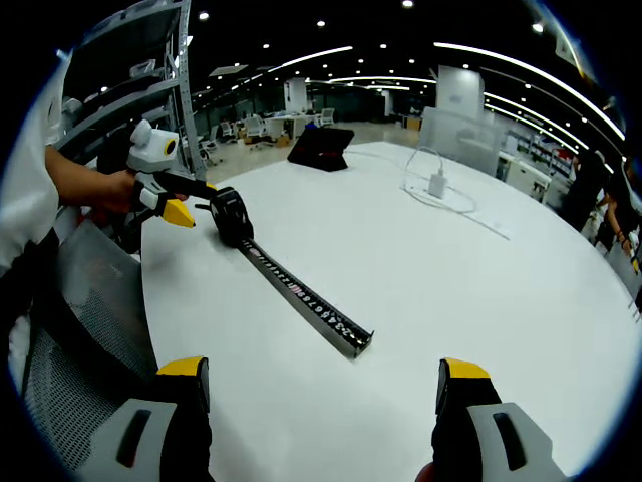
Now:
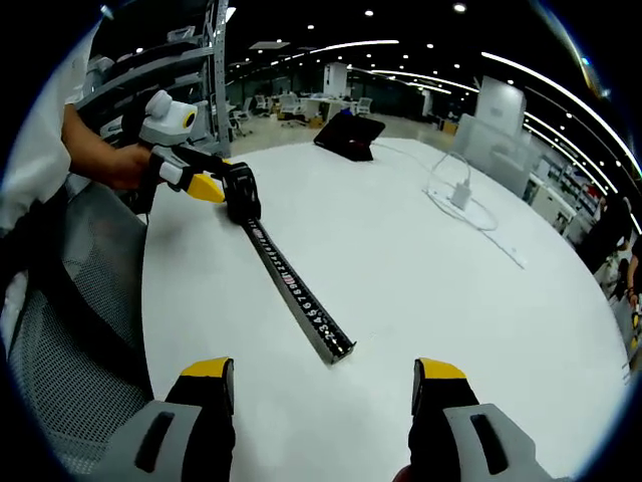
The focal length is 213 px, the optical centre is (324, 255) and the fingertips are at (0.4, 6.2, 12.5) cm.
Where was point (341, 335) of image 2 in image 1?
[357, 330]
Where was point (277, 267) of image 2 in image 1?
[281, 280]
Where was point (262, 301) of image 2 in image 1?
[268, 312]
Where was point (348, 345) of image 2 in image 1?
[367, 337]
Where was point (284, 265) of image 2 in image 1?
[288, 277]
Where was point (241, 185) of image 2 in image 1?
[231, 208]
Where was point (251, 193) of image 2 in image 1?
[241, 215]
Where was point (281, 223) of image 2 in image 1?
[275, 240]
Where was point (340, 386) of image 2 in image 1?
[366, 376]
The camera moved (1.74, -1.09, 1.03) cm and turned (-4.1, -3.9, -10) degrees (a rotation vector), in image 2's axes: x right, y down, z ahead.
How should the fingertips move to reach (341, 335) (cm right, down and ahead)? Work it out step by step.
In image 1: (357, 330)
Lens distortion: small
With the camera's turn undone = (357, 330) rotated by (4.1, 3.9, 10) degrees = (359, 320)
Shift in x = 359 − 341 = 18 px
Pixels from centre = 359 − 324 = 35 px
Depth = (focal length × move right − pixels from centre × move ahead) ÷ shift = (213 × 1.74 − 35 × 1.03) ÷ 18 = (370.62 − 36.05) ÷ 18 = 334.57 ÷ 18 = 18.6 cm
Right of the camera ≈ 1.6 cm
Down from the camera ≈ 7.4 cm
Offset = (right, down, depth) − fingertips = (1.6, 7.4, 18.6) − (0.4, 6.2, 12.5) = (1.2, 1.2, 6.1) cm
Between the fingers? no
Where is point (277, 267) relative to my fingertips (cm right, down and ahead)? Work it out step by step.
In image 1: (281, 280)
Lens distortion: small
With the camera's turn undone = (281, 280) rotated by (4.1, 3.9, 10) degrees = (294, 258)
Shift in x = 294 − 277 = 17 px
Pixels from centre = 294 − 324 = -30 px
Depth = (focal length × move right − pixels from centre × move ahead) ÷ shift = (213 × 1.74 − (-30) × 1.03) ÷ 17 = (370.62 − (-30.9)) ÷ 17 = 401.52 ÷ 17 = 23.6 cm
Right of the camera = (x − centre x) × depth ÷ focal length = (277 − 324) × 23.6 ÷ 213 = -5.2 cm
Down from the camera = (y − centre y) × depth ÷ focal length = (267 − 255) × 23.6 ÷ 213 = 1.3 cm
Offset = (right, down, depth) − fingertips = (-5.2, 1.3, 23.6) − (0.4, 6.2, 12.5) = (-5.6, -4.9, 11.1) cm
Between the fingers? no
